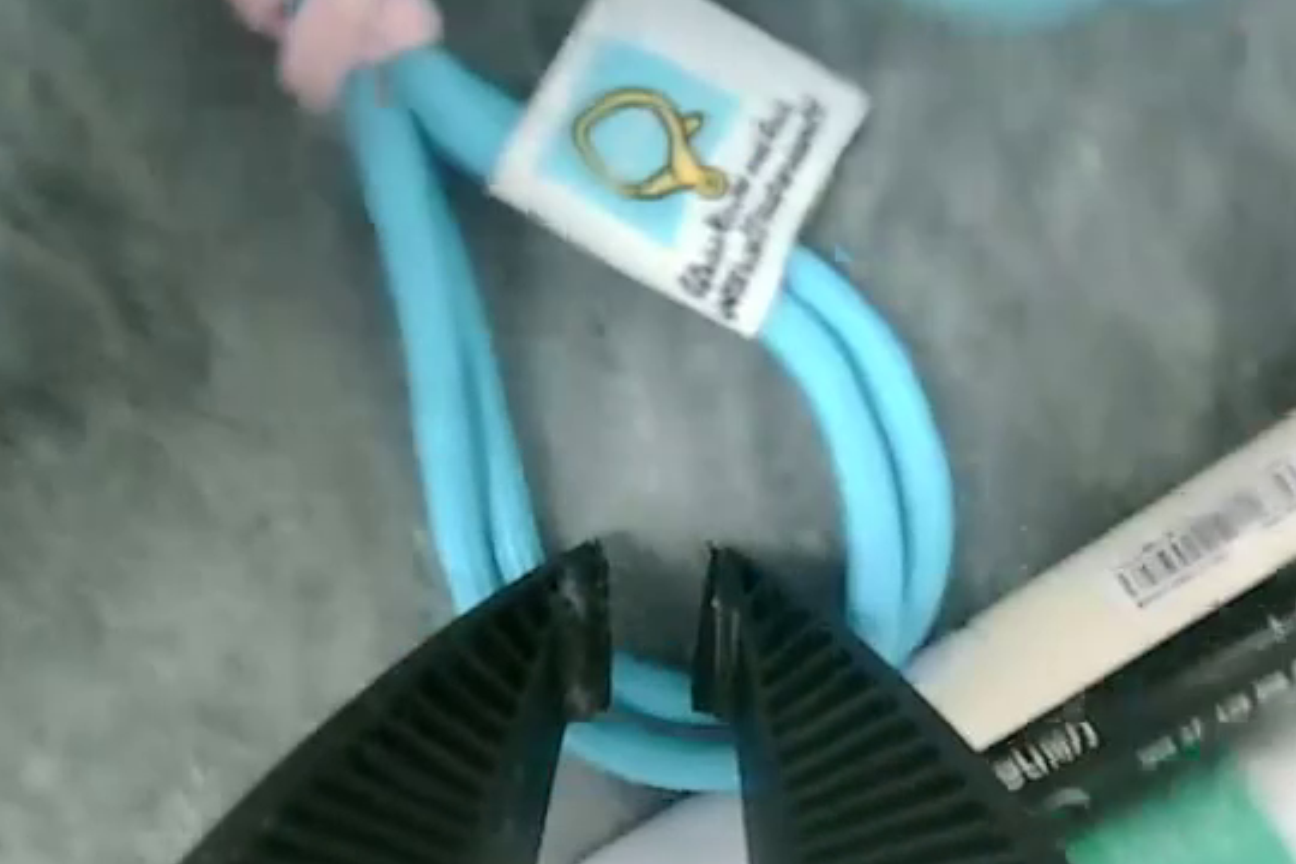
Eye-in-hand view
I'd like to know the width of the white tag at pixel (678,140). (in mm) The white tag at pixel (678,140): about 29 millimetres.
